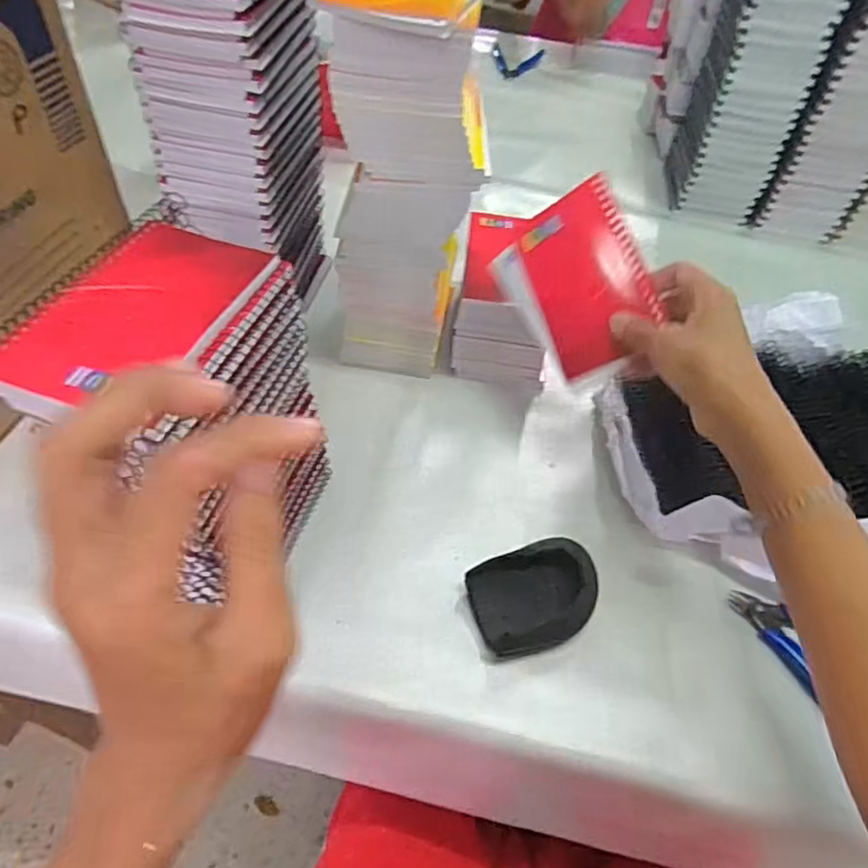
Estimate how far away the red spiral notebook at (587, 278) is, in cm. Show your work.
Edge pixels: (527, 221), (622, 357)
Real size ≈ 11.8 cm
Size in the image = √((622 - 527)² + (357 - 221)²) = 166 px
Focal length ≈ 610 px
Distance from the camera = focal length · real size / size in the image = 610 · 11.8 / 166 = 43.4 cm
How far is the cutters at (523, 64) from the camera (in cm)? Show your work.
Edge pixels: (490, 52), (545, 52)
Real size ≈ 9.0 cm
Size in the image = 545 - 490 = 55 px
Distance from the camera = focal length · real size / size in the image = 610 · 9.0 / 55 = 99.8 cm
